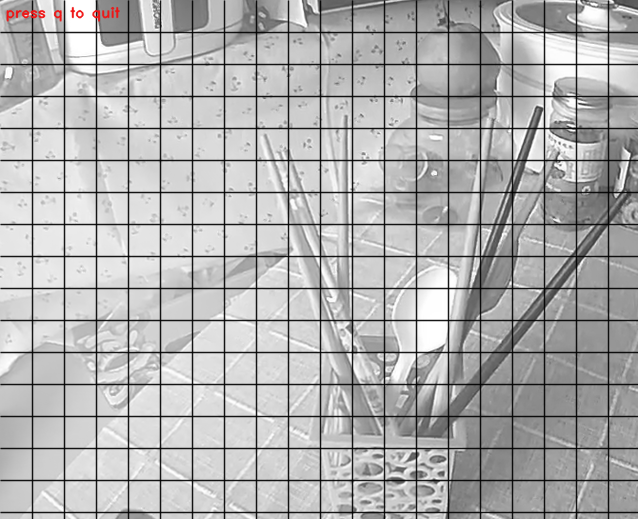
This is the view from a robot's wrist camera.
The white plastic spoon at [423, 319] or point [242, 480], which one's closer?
white plastic spoon at [423, 319]
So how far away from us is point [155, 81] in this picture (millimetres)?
650
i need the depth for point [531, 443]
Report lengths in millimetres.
366
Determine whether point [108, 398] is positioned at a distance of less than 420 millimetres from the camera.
No
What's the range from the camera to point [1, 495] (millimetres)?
676
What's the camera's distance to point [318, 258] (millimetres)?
315
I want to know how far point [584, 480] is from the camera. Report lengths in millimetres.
335
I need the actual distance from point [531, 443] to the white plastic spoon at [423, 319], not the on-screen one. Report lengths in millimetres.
139
